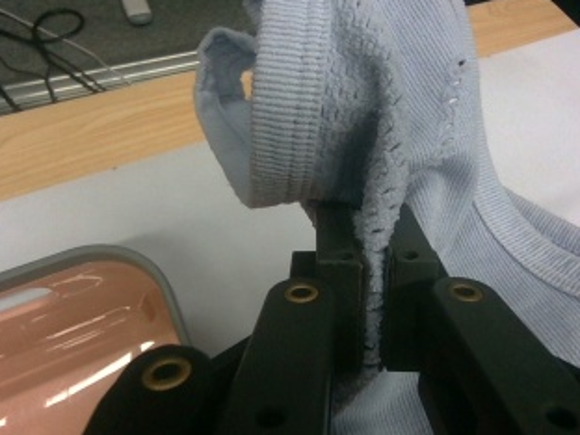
Is pixel (x=131, y=298) nearer the camera than pixel (x=80, y=45), or is it the reverse?
Pixel (x=131, y=298) is closer to the camera.
Say the depth of pixel (x=391, y=190).
I'd say 8.8 centimetres.
distance from pixel (x=391, y=190) to pixel (x=562, y=79)?
It's about 46.8 centimetres.
